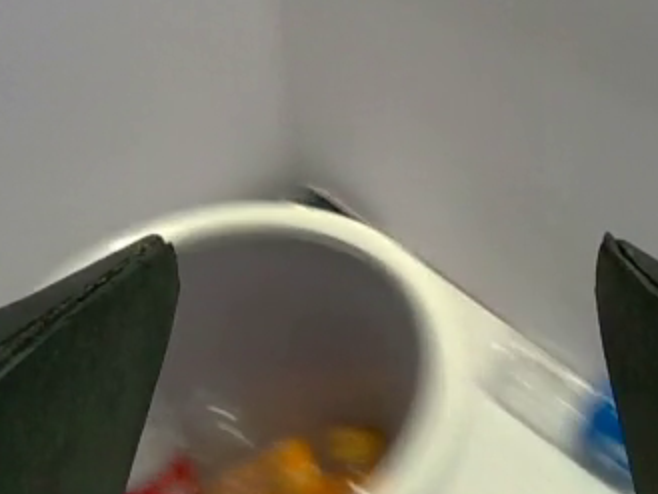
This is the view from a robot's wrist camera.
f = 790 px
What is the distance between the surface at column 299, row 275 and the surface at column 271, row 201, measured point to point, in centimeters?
Roughly 44 centimeters in a straight line.
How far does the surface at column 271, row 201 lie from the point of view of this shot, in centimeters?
Depth: 99 centimeters.
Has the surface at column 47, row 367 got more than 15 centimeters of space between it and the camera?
No.
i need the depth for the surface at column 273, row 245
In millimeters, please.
Somewhere near 545 millimeters.
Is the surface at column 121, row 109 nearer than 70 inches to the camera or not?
Yes.
